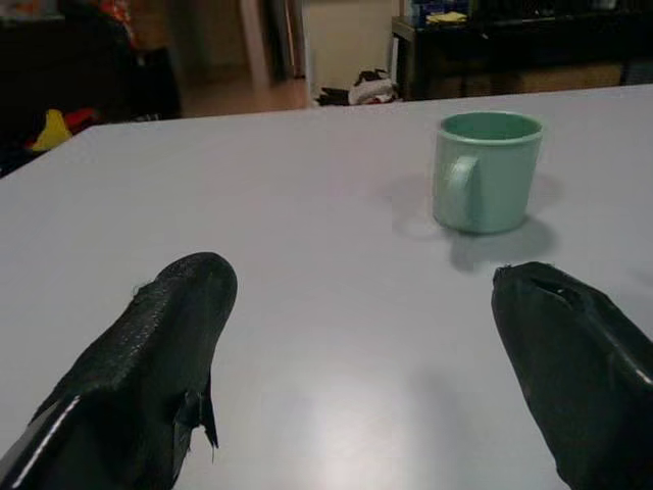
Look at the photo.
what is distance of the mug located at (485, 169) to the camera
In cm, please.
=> 31
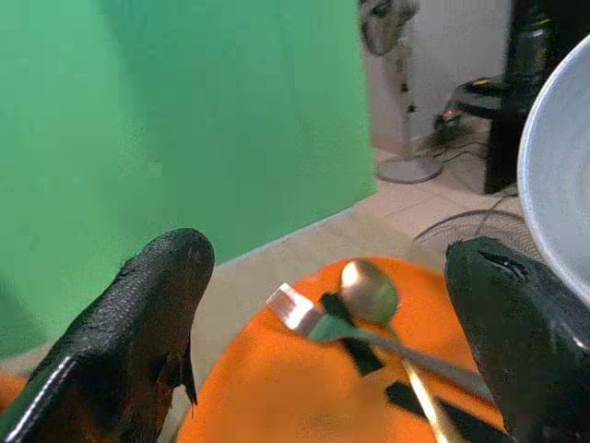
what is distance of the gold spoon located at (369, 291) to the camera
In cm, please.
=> 29
